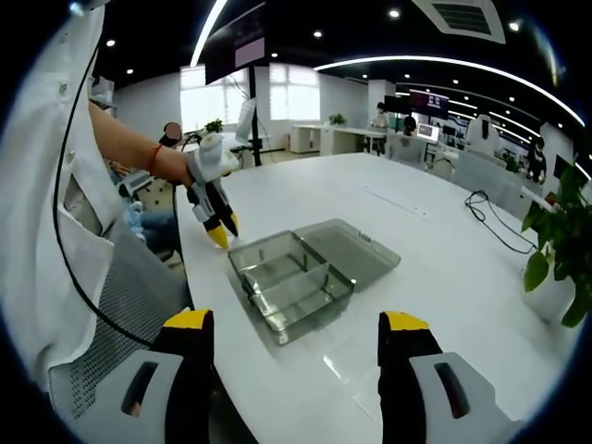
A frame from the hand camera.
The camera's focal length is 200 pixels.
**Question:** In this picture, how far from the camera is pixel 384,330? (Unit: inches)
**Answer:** 4.3 inches.

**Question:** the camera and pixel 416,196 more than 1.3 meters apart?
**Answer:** No.

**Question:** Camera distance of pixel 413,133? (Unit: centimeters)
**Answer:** 173.3 centimeters.

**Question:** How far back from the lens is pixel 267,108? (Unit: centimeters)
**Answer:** 459.9 centimeters.

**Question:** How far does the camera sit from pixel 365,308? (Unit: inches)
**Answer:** 9.8 inches.

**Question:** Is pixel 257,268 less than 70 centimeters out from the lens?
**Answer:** Yes.

